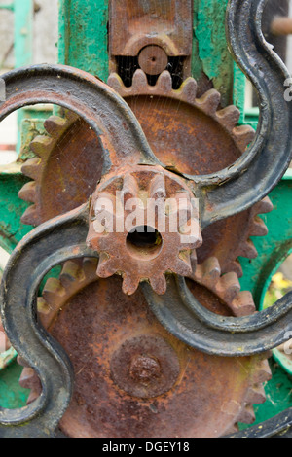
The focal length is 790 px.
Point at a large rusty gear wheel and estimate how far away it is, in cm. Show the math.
Position in the image: (145, 359)
Edge pixels: (40, 320), (264, 400)
Apparent size = sqrt((264 - 40)**2 + (400 - 320)**2) = 238 px
True size ~ 18.8 cm
Depth = focal length * true size / apparent size = 790 * 18.8 / 238 = 62.4 cm
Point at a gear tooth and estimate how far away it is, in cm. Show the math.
Position in the image: (228, 288)
Edge pixels: (228, 304), (230, 273)
Apparent size = sqrt((230 - 228)**2 + (304 - 273)**2) = 31 px
True size ~ 2.4 cm
Depth = focal length * true size / apparent size = 790 * 2.4 / 31 = 61.2 cm
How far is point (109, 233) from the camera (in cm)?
53.1
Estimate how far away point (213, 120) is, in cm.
62.0
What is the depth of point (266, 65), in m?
0.56
